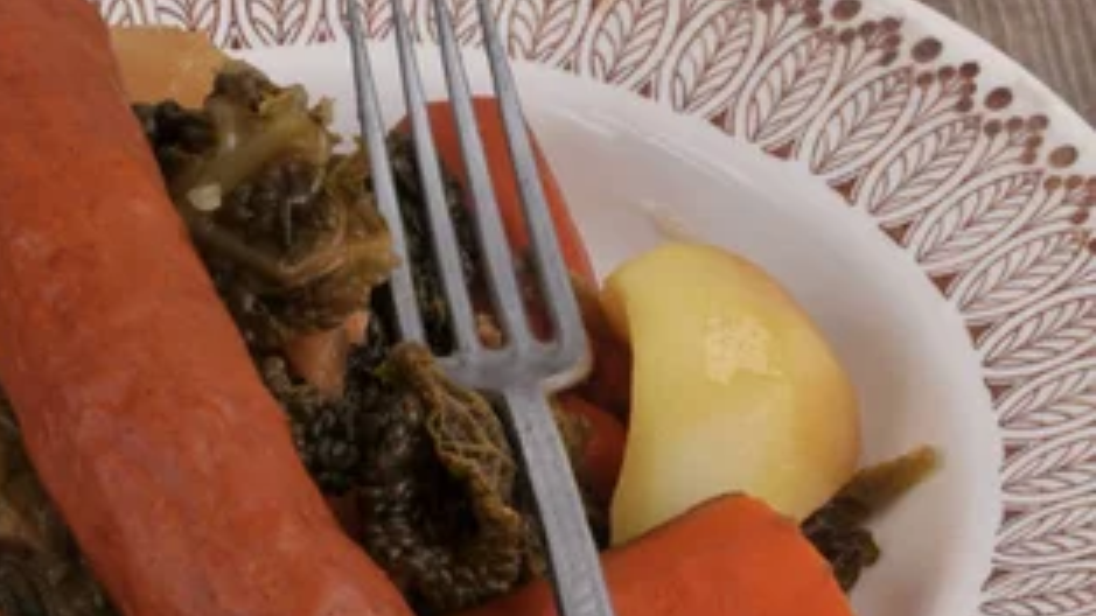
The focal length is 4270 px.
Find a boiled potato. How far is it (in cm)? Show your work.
Pixel: (723, 390)
Edges: (663, 246), (796, 519)
Span in the image = √((796 - 663)² + (519 - 246)²) = 304 px
Actual span ≈ 4.4 cm
Depth = focal length · actual span / span in the image = 4270 · 4.4 / 304 = 61.8 cm
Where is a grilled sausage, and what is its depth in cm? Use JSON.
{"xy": [166, 425], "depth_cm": 55.2}
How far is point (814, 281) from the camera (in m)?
0.654
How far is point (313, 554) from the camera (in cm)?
54.3
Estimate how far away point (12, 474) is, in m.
0.585
